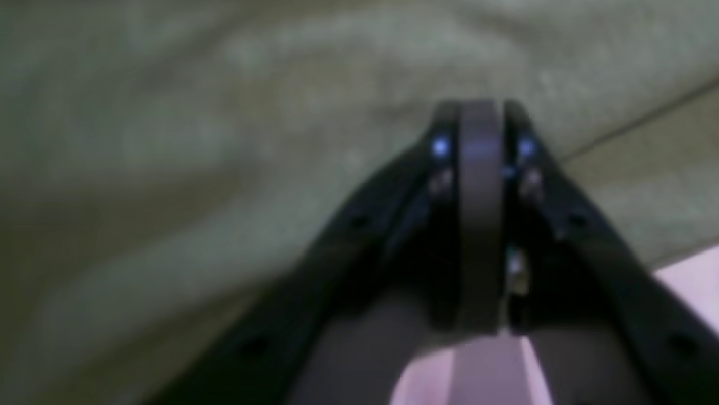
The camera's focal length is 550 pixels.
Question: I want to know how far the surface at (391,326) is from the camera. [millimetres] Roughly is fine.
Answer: 90 mm

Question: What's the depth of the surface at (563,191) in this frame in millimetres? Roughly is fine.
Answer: 87 mm

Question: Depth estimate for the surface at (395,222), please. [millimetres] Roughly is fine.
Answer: 88 mm

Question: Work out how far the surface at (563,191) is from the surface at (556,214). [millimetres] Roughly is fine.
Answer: 7 mm

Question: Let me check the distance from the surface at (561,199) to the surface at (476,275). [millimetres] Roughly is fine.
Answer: 22 mm

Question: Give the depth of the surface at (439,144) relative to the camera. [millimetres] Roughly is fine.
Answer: 100 mm

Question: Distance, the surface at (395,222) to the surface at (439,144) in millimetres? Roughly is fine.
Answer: 20 mm

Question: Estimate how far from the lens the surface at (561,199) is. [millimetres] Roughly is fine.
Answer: 85 mm

